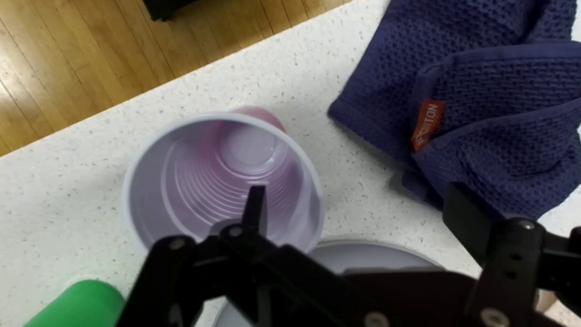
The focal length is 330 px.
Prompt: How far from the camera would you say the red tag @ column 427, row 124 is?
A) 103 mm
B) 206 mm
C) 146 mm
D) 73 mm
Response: B)

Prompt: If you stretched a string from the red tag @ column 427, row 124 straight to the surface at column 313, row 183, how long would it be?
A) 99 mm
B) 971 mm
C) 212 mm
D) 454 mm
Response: A)

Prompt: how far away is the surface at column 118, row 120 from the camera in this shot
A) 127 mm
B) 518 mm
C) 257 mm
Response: C)

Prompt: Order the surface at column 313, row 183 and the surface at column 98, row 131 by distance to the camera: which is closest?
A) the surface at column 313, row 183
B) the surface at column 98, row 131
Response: A)

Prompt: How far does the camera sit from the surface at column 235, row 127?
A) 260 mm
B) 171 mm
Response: A)

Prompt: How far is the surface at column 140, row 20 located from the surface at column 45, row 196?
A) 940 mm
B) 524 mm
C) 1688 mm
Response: A)

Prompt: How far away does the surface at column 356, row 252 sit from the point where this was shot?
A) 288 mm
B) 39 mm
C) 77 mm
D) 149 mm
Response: A)

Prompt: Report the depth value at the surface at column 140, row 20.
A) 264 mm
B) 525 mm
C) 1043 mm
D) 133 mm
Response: C)

